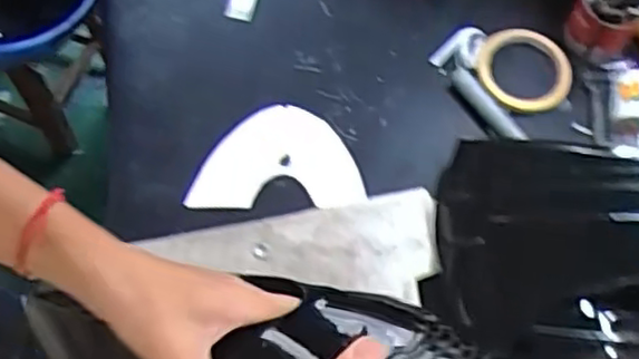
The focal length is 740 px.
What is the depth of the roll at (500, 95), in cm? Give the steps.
Endpoints: (474, 69), (572, 69)
True size ≈ 10.3 cm
Apparent size = 572 − 474 = 98 px
Distance = focal length × true size / apparent size = 740 × 10.3 / 98 = 77.8 cm
